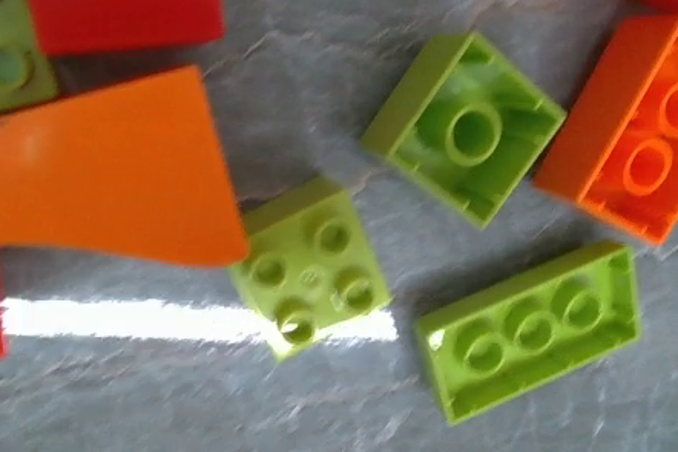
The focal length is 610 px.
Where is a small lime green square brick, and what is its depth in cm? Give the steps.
Pixel: (309, 276)
Endpoints: (273, 201), (334, 323)
Size in pixels = √((334 − 273)² + (323 − 201)²) = 136 px
Physical size ≈ 3.2 cm
Depth = focal length × physical size / size in pixels = 610 × 3.2 / 136 = 14.4 cm
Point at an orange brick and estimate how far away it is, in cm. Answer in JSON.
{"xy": [668, 92], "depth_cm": 14.3}
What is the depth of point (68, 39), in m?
0.10
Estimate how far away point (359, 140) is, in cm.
15.0
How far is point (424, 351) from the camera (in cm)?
16.8
